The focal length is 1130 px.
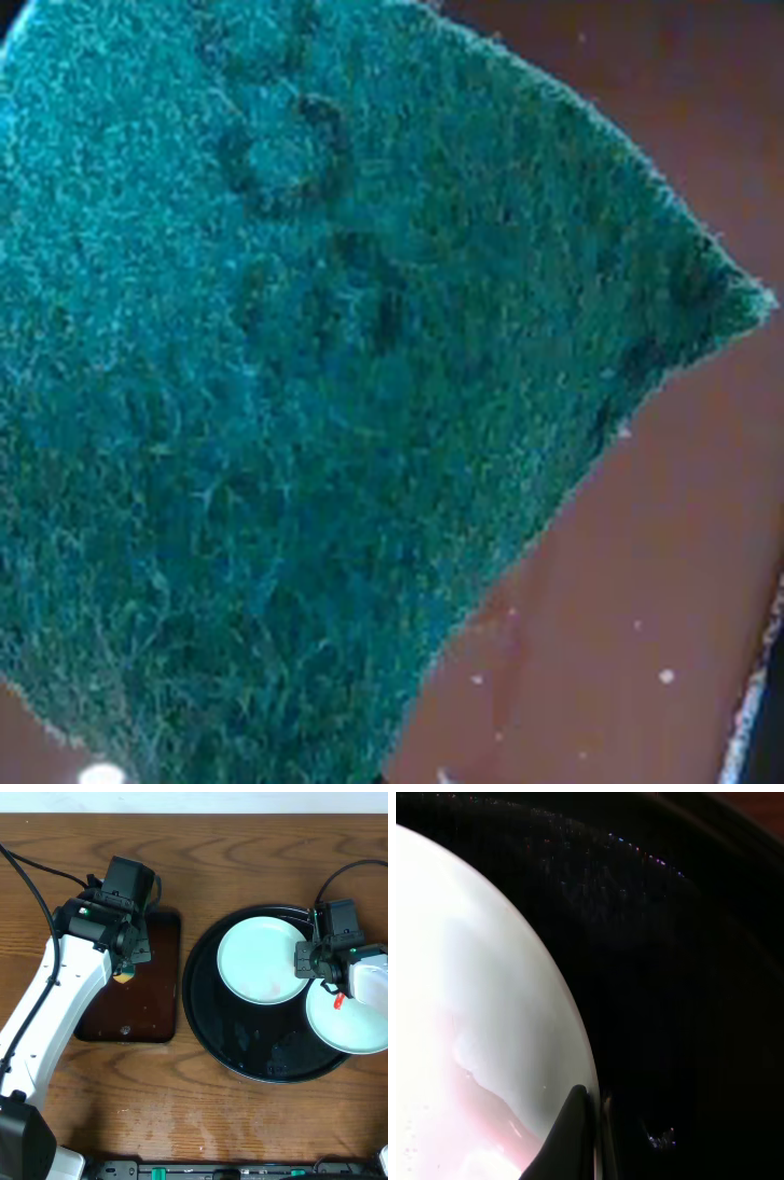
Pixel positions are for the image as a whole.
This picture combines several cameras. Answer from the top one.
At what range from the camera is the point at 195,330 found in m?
0.074

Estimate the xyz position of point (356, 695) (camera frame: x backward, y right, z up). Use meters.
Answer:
(-0.071, -0.003, -0.019)

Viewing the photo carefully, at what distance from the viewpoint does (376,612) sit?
7.2 centimetres

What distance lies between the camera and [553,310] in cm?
8.0

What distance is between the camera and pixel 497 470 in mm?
76

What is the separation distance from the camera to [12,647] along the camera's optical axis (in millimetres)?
73

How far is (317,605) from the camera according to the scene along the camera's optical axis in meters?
0.072

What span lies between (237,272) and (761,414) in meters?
0.188

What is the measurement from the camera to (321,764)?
0.070m

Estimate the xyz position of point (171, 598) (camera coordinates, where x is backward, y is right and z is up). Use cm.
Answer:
(-7.1, -1.4, -1.3)

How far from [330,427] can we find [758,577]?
0.621 feet

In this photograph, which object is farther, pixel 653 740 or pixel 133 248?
pixel 653 740

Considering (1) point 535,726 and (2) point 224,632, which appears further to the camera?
(1) point 535,726

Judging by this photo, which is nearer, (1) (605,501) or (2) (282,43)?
(2) (282,43)

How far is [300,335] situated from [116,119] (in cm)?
2.0

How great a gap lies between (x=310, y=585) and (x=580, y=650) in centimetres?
18.2

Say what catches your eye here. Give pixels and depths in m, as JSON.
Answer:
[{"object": "small brown rectangular tray", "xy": [656, 647], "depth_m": 0.243}]

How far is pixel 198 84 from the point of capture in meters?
0.077
